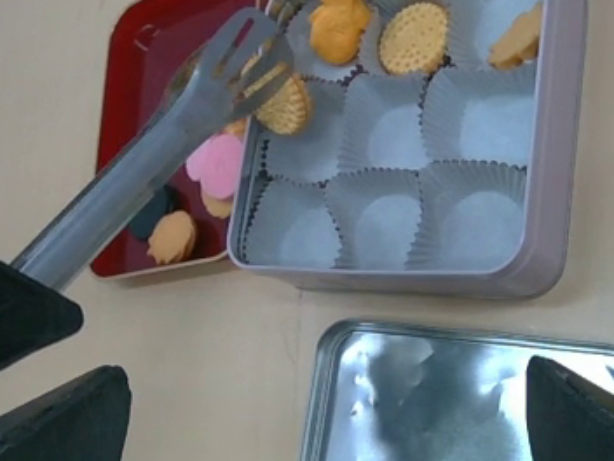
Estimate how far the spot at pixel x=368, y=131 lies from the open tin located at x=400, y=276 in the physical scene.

It comes to 0.116 meters.

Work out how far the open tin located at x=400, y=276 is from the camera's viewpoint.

0.339 meters, roughly.

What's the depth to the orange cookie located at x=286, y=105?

Approximately 0.417 meters.

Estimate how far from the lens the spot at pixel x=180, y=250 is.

I'd estimate 0.482 meters.

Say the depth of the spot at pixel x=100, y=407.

Estimated at 0.131 meters.

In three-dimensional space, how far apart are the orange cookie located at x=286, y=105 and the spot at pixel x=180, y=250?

That's roughly 0.132 meters.

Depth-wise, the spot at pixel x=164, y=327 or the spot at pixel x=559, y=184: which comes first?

The spot at pixel x=559, y=184 is closest.

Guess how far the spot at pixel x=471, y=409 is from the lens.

Somewhere near 0.349 meters.

